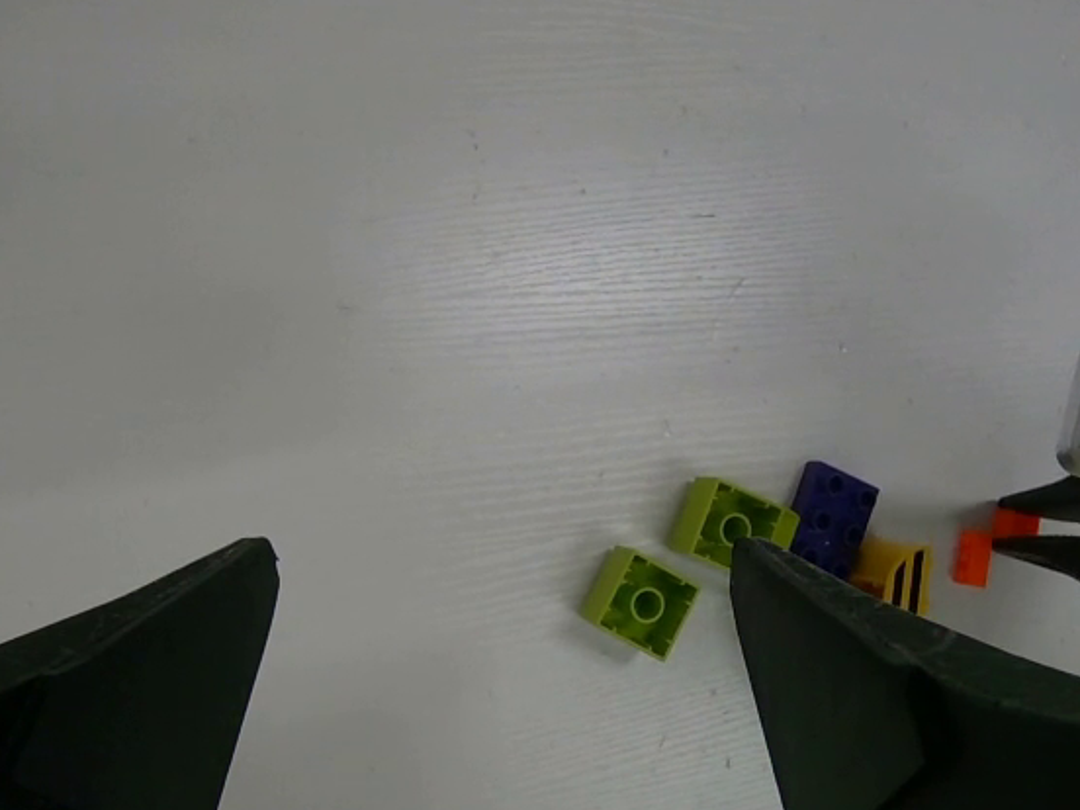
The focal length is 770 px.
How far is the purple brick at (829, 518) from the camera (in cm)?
32.0
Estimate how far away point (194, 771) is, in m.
0.116
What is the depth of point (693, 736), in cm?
31.1
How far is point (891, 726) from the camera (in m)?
0.086
